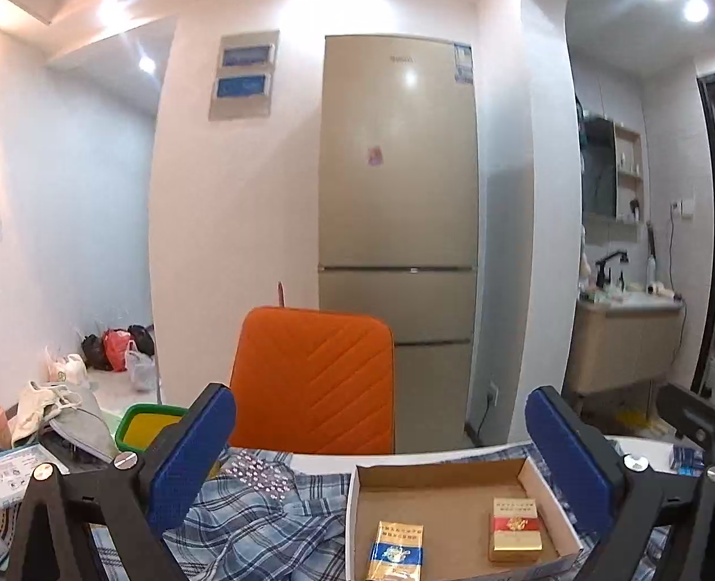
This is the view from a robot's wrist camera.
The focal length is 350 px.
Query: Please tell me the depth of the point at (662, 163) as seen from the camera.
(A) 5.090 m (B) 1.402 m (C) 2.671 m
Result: B
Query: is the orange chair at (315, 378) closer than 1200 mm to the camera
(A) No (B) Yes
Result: B
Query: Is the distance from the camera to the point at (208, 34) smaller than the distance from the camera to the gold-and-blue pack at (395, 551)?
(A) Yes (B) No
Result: B
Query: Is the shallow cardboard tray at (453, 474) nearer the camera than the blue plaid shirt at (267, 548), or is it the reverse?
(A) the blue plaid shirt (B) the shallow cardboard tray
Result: A
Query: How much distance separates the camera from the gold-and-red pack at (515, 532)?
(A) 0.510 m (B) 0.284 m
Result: B
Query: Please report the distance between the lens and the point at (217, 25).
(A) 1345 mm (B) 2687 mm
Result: A
